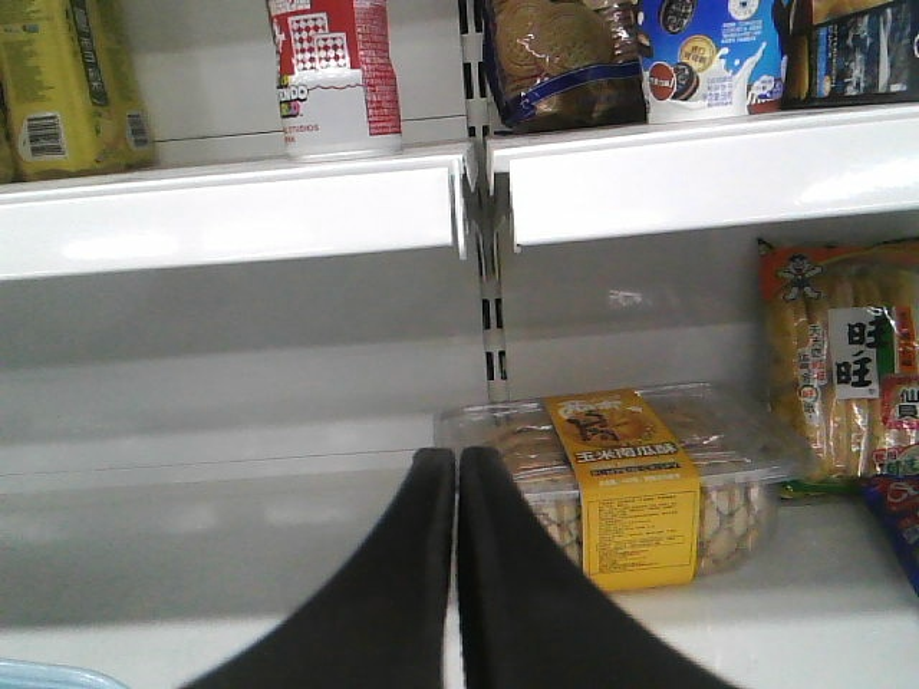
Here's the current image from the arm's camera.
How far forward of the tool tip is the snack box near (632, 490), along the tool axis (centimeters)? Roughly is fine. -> 26cm.
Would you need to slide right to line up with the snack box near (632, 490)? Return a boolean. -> True
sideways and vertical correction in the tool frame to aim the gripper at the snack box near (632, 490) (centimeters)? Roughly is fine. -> 11cm right and 18cm down.
